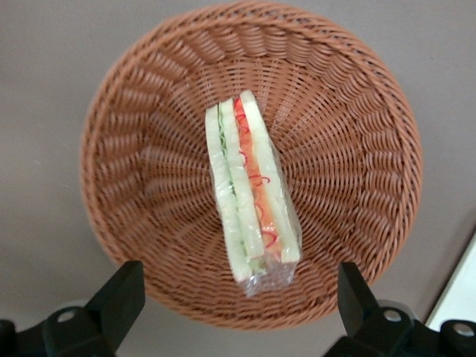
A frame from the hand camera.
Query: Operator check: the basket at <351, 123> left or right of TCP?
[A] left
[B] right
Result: B
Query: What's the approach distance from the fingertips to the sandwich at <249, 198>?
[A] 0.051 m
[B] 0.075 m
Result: B
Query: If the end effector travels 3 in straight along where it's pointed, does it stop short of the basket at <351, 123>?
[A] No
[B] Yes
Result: B
